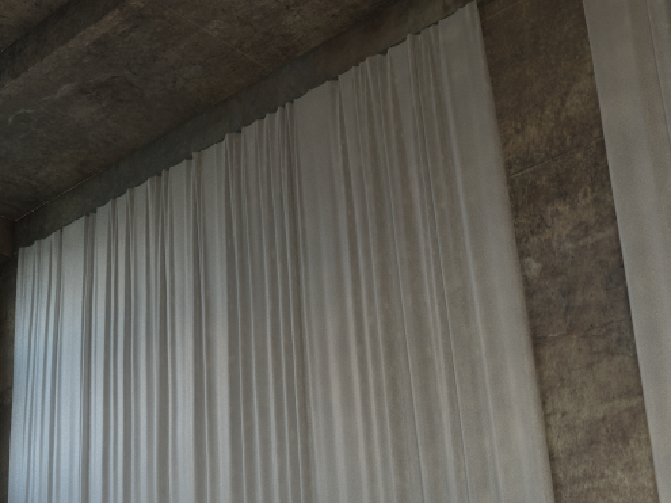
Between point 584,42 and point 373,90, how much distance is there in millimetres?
2367

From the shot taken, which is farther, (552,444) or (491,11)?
(491,11)

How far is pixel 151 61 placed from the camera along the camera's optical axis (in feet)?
46.1

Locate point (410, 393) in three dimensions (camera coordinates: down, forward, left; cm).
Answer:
(137, 1143, -71)

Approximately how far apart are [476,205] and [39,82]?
228 inches

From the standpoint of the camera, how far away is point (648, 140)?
10577mm

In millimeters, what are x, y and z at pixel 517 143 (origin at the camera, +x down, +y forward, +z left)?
(-1020, 11722, -1718)

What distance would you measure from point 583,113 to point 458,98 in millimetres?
1356

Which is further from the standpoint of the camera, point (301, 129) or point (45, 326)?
point (45, 326)

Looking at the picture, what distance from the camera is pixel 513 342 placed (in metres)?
10.8

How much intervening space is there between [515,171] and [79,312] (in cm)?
638

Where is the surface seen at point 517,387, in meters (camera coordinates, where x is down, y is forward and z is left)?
(1.20, 10.63, -1.59)

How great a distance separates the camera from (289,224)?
1311 centimetres

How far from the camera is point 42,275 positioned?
52.7 ft

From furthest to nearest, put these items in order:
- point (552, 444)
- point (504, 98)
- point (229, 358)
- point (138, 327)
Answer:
1. point (138, 327)
2. point (229, 358)
3. point (504, 98)
4. point (552, 444)

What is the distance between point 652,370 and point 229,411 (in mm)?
4806

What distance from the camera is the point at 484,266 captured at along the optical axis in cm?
1129

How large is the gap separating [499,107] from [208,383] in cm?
432

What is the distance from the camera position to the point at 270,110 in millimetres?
14242

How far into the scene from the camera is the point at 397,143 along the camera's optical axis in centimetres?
1248

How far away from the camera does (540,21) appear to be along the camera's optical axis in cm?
1202

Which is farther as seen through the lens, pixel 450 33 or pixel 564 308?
pixel 450 33

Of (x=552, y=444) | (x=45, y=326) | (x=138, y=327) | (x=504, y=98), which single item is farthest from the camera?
(x=45, y=326)
